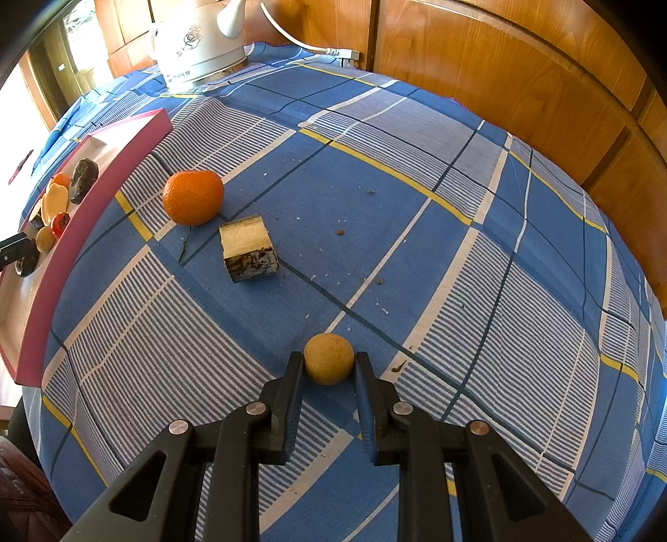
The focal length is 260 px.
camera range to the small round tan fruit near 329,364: 10.8 centimetres
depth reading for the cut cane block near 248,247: 11.7 centimetres
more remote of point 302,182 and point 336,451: Point 302,182
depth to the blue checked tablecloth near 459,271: 14.6 centimetres
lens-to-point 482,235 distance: 15.7 centimetres
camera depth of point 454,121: 22.0 centimetres
